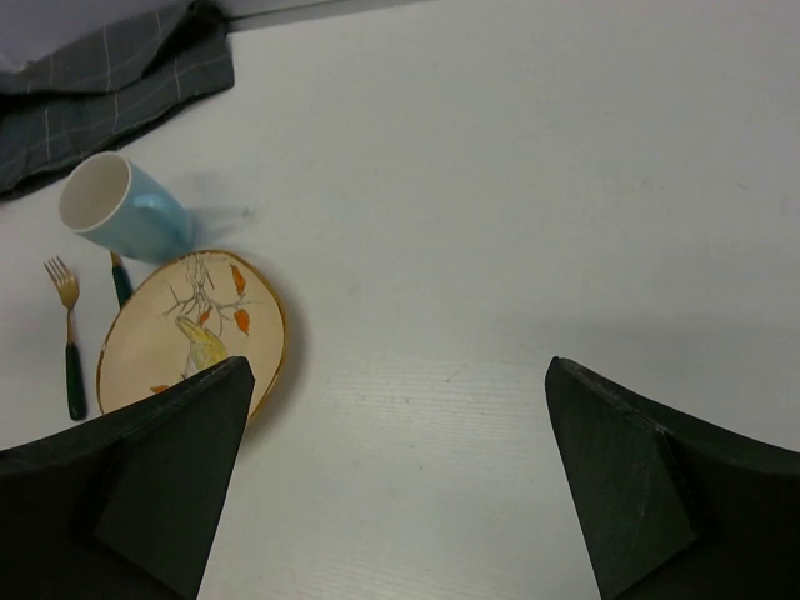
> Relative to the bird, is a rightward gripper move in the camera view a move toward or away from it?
Away from.
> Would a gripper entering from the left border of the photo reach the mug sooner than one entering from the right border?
Yes.
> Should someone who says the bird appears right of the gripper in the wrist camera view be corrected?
Yes.
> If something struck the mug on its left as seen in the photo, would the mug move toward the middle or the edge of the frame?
The middle.
